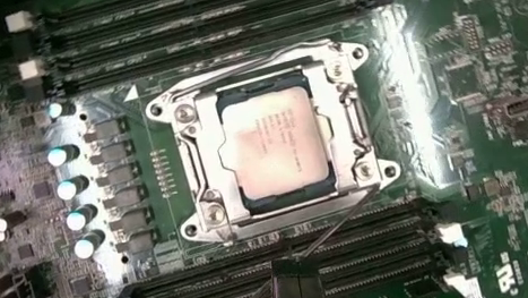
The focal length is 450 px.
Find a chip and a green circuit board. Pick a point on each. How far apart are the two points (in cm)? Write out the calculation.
Chip: pixel (275, 151), depth ~ 19.5 cm
Green circuit board: pixel (458, 54), depth ~ 20.8 cm
Gap in the image plane ~ 9.6 cm
Depth gap = 20.8 - 19.5 = 1.3 cm
Total distance = sqrt(gap in the image plane**2 + depth gap**2) = sqrt(9.6**2 + 1.3**2) = 9.7 cm
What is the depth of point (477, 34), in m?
0.21
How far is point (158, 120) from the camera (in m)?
0.20
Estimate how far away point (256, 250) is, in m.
0.20
